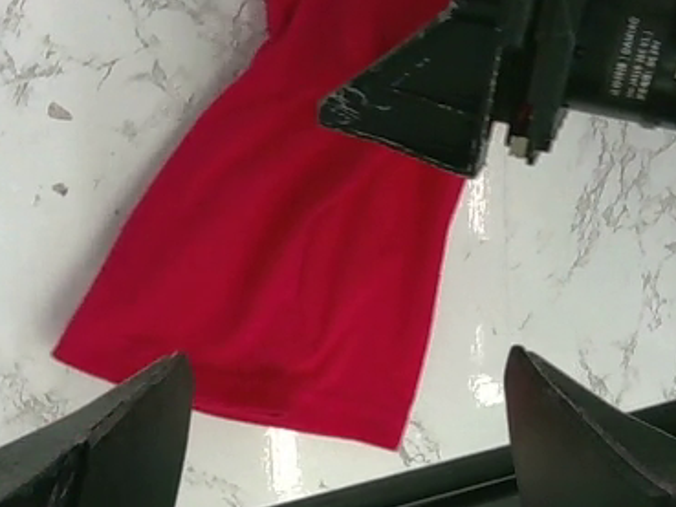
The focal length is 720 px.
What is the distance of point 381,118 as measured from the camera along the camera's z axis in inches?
11.81

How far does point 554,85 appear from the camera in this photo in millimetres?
272

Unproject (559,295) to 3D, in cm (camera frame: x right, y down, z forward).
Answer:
(13.9, 2.7, 44.8)

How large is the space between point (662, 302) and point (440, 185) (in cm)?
20.2

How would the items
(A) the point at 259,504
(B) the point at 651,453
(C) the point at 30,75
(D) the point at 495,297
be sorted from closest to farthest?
(B) the point at 651,453 < (C) the point at 30,75 < (A) the point at 259,504 < (D) the point at 495,297

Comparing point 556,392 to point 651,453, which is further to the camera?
point 556,392

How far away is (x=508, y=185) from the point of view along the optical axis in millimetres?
423

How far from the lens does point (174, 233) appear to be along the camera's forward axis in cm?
34.4

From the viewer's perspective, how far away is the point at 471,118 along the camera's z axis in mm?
282

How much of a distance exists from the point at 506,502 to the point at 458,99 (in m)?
0.286

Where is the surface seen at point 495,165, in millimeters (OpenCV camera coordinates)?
(92, -51, 418)

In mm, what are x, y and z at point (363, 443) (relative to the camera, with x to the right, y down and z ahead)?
(15, 110, 410)

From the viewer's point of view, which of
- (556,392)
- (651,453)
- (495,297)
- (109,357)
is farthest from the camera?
(495,297)

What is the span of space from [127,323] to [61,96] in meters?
0.108

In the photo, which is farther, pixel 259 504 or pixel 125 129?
pixel 259 504

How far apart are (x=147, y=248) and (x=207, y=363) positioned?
2.65 inches

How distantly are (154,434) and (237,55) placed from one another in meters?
0.266

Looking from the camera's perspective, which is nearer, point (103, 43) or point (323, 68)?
point (103, 43)

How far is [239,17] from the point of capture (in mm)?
351

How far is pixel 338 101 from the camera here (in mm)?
307

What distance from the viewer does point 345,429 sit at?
395mm

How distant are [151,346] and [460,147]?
6.94 inches

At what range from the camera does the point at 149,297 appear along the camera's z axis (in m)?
0.342
